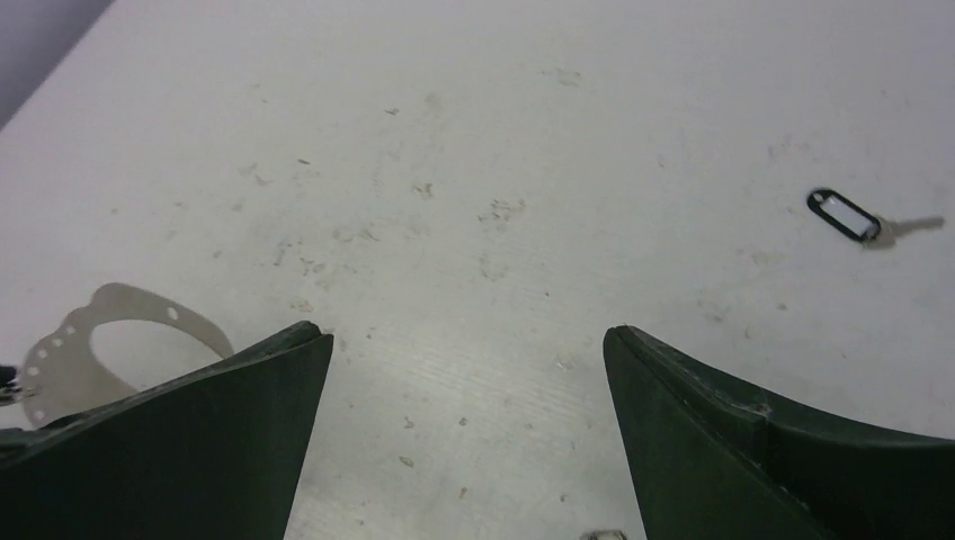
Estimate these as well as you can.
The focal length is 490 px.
How far away does the black key tag sit from the point where this was shot? Answer in m. No need to be exact. Number only.
0.32
Do you need to move left to be aligned with the black key tag?
No.
